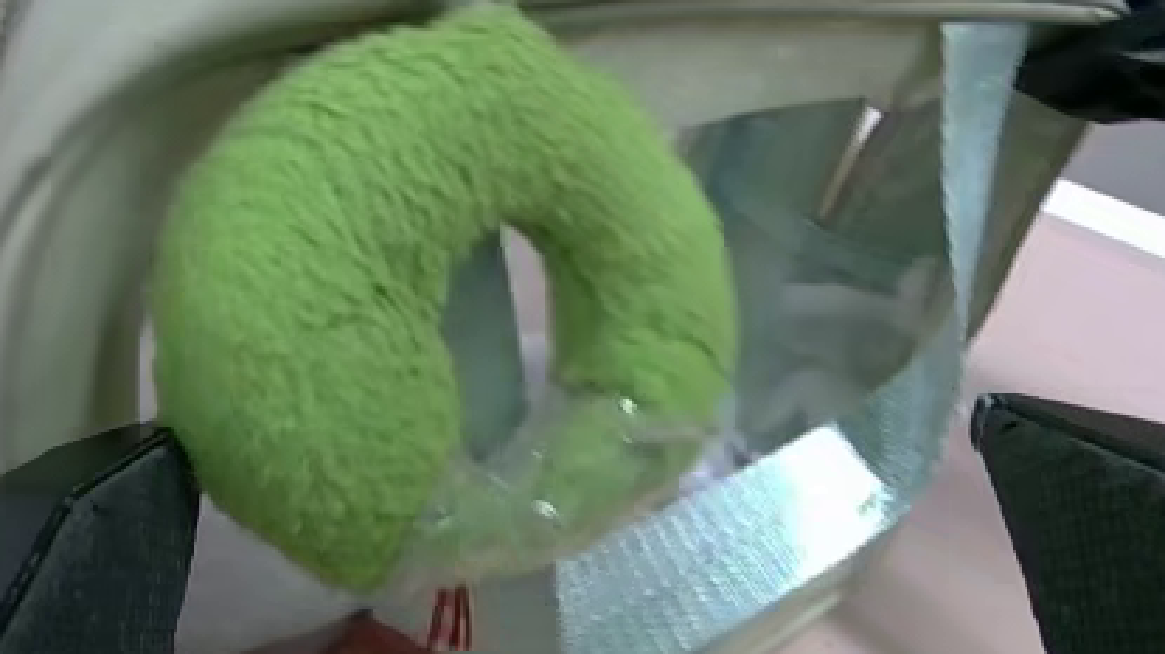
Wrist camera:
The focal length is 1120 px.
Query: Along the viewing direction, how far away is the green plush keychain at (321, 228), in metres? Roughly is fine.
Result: 0.09 m
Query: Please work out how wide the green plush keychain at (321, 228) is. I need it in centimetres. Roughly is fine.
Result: 6 cm
